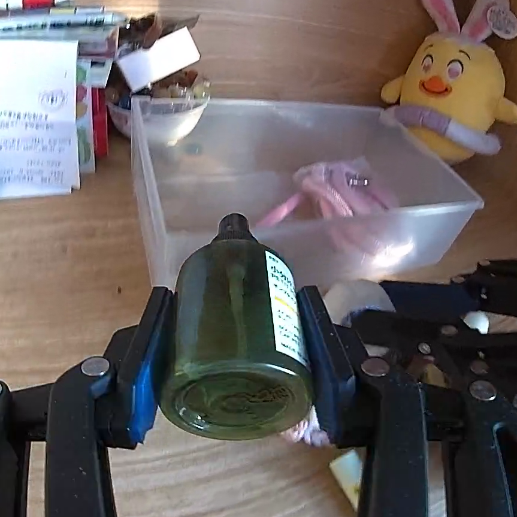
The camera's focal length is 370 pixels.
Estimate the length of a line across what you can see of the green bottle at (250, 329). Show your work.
Real span ≈ 3.4 cm
Edge pixels: (175, 318), (303, 337)
Span in pixels = sqrt((303 - 175)^2 + (337 - 318)^2) = 129 px
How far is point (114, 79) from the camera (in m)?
0.324
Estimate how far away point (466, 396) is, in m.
0.063
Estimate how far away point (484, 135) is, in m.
0.375
